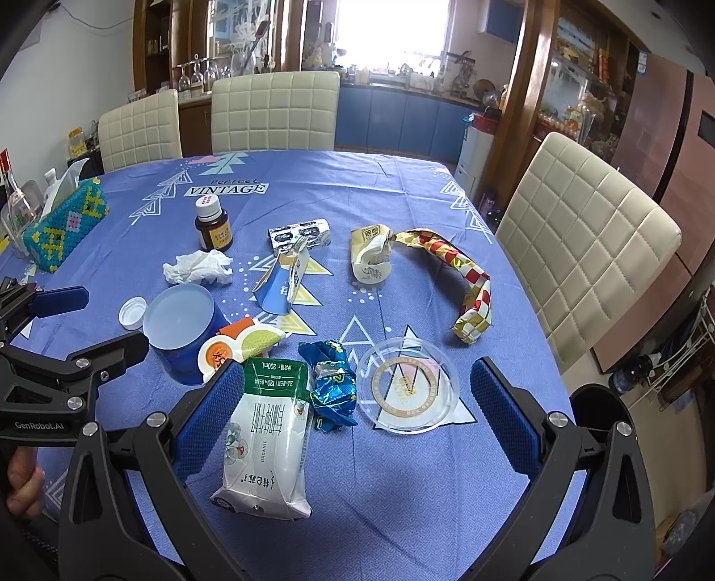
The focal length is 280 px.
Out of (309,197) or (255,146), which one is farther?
(255,146)

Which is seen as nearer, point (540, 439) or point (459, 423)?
point (540, 439)

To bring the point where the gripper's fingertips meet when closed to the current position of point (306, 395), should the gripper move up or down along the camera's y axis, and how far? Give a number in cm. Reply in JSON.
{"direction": "down", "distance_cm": 3.8}

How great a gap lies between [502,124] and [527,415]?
2079 mm

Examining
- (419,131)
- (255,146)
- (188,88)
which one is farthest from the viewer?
(419,131)

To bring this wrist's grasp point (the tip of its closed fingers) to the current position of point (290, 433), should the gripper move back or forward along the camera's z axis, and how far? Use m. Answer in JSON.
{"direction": "forward", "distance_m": 0.025}

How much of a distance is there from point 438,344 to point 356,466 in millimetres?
138

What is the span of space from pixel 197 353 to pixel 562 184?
25.05 inches

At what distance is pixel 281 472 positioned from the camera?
0.454 ft

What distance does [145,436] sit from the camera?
52 mm

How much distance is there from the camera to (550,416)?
0.06m

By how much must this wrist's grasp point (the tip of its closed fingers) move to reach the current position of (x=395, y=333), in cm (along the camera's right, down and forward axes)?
(3.7, 0.8, 13.2)

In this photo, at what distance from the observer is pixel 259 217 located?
0.38m

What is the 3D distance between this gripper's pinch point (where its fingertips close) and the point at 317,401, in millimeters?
68

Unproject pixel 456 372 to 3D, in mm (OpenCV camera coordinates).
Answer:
(93, 79, 236)

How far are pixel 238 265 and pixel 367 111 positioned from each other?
292.8 centimetres

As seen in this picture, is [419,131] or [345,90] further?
[419,131]

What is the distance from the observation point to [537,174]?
0.47m

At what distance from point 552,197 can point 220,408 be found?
2.029ft

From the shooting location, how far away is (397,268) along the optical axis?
1.070 ft

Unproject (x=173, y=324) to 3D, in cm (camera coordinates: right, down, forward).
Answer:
(-15.0, 3.0, 18.8)

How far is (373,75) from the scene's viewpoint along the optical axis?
2529 millimetres

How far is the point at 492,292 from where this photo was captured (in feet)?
1.03

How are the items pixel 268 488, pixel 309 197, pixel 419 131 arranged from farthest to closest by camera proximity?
pixel 419 131, pixel 309 197, pixel 268 488

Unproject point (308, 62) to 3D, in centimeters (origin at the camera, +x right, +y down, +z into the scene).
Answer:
(-57.1, -264.7, 242.2)

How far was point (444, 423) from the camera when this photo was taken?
201 mm

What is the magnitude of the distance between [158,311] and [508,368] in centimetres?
33.3
